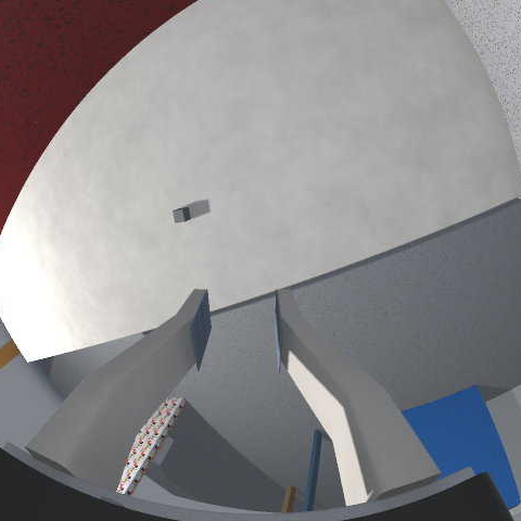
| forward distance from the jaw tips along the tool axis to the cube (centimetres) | 27.3 |
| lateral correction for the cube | left |
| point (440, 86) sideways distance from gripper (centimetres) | right: 26.2 |
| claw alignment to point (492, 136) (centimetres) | right: 35.4; up: 16.1 |
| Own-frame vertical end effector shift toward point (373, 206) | up |
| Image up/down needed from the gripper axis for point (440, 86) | up |
